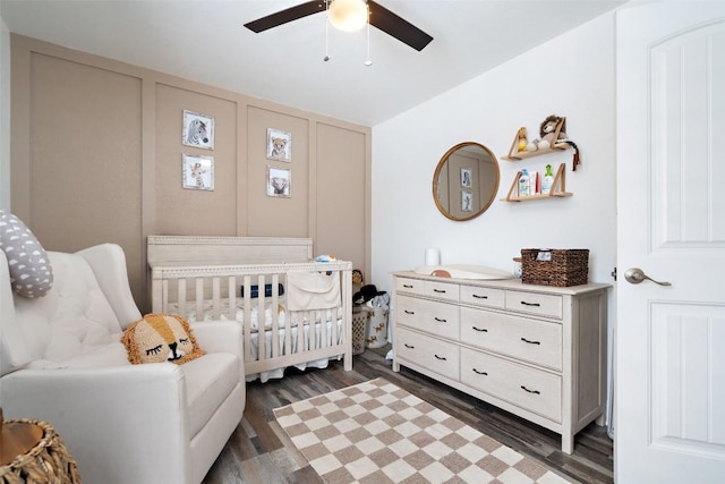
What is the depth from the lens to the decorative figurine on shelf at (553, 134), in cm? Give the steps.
Opposite edges: (552, 115), (552, 148)
True size across the view: about 22.4 cm
Size in pixels = 148 - 115 = 33 px
Focal length: about 320 px
Depth = focal length * true size / size in pixels = 320 * 22.4 / 33 = 217.2 cm
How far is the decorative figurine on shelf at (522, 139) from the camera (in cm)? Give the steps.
Opposite edges: (522, 126), (522, 151)
True size across the view: about 17.6 cm
Size in pixels = 151 - 126 = 25 px
Depth = focal length * true size / size in pixels = 320 * 17.6 / 25 = 225.3 cm
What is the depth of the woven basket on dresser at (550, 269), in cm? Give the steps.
Opposite edges: (520, 267), (588, 267)
True size across the view: about 39.0 cm
Size in pixels = 588 - 520 = 68 px
Depth = focal length * true size / size in pixels = 320 * 39.0 / 68 = 183.5 cm
